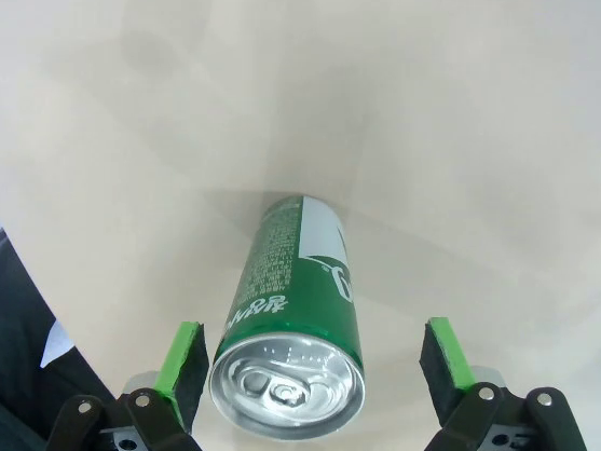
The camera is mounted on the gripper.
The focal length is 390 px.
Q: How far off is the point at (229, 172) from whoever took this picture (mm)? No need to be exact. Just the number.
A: 223
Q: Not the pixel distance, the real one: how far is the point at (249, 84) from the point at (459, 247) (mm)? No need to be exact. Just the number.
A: 162
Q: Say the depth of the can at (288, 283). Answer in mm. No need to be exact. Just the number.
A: 136
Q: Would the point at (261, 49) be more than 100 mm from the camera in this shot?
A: Yes.
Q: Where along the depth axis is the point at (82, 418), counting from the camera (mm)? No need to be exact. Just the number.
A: 82
